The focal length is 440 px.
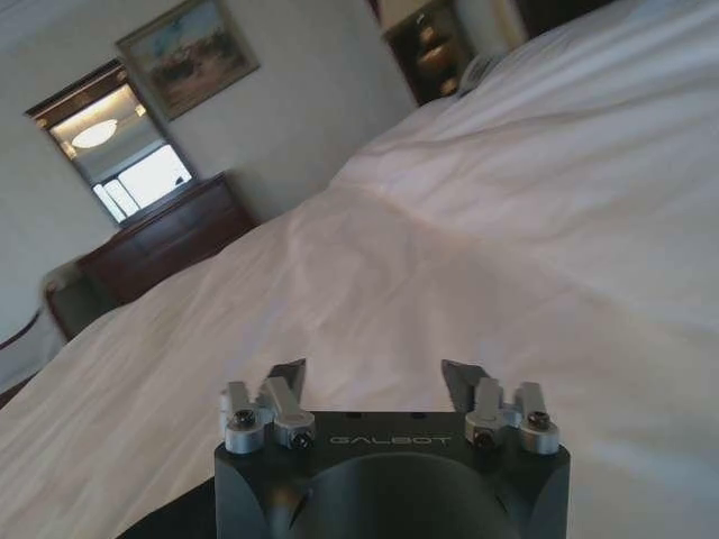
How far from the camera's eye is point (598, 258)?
1.018ft

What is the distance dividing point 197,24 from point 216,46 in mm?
184

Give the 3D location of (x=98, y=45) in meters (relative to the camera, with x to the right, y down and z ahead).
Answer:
(-1.738, -1.557, 2.973)

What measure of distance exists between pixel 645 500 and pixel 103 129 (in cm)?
364.0

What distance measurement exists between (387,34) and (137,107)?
1920 mm

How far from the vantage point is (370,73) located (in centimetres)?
336.8

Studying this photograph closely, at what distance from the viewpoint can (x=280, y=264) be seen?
35.31 inches

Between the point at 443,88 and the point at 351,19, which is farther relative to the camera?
the point at 351,19

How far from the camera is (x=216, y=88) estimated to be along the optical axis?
3.189 metres

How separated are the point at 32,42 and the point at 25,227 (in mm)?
1252

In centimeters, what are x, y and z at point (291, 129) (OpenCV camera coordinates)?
(-47.5, -110.3, 336.4)

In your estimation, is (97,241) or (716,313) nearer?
(716,313)

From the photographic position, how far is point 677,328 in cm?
26.4

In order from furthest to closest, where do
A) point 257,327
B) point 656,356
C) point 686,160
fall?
point 257,327
point 686,160
point 656,356

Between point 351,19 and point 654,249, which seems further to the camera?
point 351,19

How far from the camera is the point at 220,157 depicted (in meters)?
3.314

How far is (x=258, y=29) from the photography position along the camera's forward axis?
3149 mm

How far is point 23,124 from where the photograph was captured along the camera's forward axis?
299.6cm

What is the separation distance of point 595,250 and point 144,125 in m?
3.449

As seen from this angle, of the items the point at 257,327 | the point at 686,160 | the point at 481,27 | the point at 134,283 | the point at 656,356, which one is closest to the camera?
the point at 656,356

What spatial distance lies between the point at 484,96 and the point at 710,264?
2.013 ft

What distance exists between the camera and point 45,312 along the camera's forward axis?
2678 millimetres

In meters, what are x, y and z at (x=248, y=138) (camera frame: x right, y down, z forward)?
(-0.792, -1.022, 3.322)
